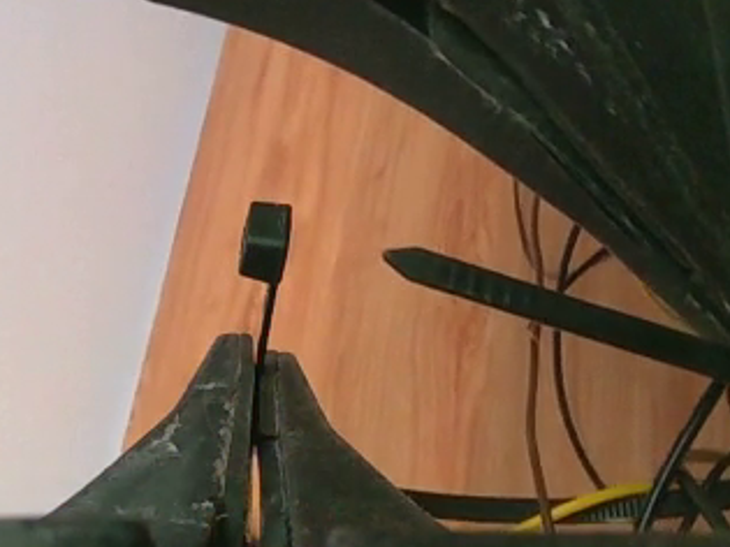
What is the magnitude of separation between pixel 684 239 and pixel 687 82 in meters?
0.020

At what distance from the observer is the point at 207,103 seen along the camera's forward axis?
78.8 cm

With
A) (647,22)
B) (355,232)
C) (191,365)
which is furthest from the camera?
(191,365)

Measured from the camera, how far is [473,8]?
11.4cm

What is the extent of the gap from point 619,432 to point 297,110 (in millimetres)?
368

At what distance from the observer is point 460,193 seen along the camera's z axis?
1.434 ft

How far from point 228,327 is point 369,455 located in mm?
191

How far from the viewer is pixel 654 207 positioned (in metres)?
0.120

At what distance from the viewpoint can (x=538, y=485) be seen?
1.085 ft

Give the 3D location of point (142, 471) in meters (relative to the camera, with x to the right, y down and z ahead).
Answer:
(-0.022, 0.020, 0.090)

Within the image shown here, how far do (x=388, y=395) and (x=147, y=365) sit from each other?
293 mm

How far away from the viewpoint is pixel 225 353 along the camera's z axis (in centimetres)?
13.7

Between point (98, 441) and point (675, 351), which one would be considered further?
point (98, 441)

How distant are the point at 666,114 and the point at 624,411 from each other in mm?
219

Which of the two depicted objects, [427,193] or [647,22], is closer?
[647,22]

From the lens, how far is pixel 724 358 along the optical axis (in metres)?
0.128

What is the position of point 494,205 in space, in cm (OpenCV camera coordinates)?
(5.7, -3.1, 41.5)

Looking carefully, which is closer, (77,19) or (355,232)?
(355,232)

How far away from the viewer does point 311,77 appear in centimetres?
62.0

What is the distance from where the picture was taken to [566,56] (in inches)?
4.47

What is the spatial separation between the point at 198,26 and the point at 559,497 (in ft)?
1.986

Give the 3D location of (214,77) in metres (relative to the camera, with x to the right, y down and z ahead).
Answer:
(-0.132, -0.171, 0.777)

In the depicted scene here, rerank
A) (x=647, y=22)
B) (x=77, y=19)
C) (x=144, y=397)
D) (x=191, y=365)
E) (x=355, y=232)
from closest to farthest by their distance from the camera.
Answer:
1. (x=647, y=22)
2. (x=355, y=232)
3. (x=191, y=365)
4. (x=144, y=397)
5. (x=77, y=19)
